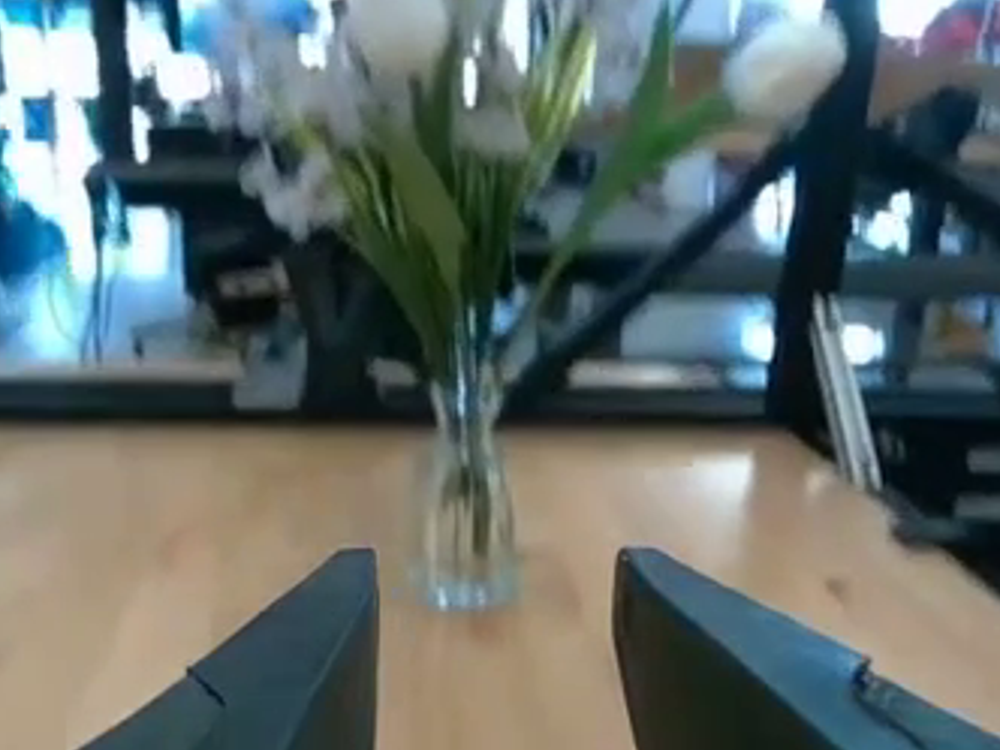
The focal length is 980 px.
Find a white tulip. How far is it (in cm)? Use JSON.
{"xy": [781, 70], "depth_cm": 36.2}
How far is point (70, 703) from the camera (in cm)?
42.0
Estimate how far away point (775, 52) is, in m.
0.363
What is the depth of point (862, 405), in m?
0.800
